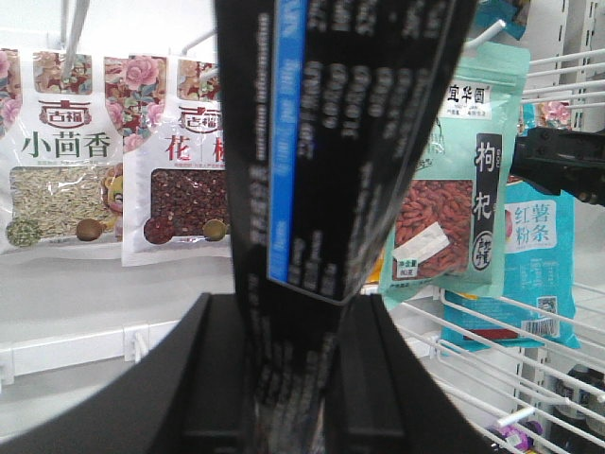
**Tell me the distance from the viewpoint to the surface at (230, 142). (Unit: centimeters) Answer in JSON.**
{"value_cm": 6.4}

**Tell me the distance from the viewpoint to the surface at (109, 317). (Unit: centimeters) Answer in JSON.**
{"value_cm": 52.1}

**Tell me the distance from the viewpoint to the surface at (57, 373). (Unit: centimeters) Answer in JSON.**
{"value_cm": 50.1}

